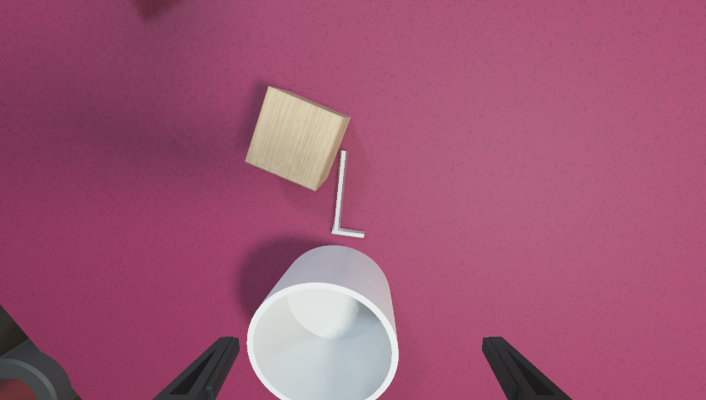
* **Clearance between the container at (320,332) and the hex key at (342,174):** 1.1 cm
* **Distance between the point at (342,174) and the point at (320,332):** 16.3 cm
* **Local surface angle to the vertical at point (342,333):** 90 degrees
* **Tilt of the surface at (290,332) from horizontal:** 86 degrees
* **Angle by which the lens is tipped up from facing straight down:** 15 degrees
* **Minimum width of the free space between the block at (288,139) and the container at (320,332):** 6.1 cm
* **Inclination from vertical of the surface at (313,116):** 90 degrees
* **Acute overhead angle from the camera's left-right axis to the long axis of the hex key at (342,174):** 84 degrees
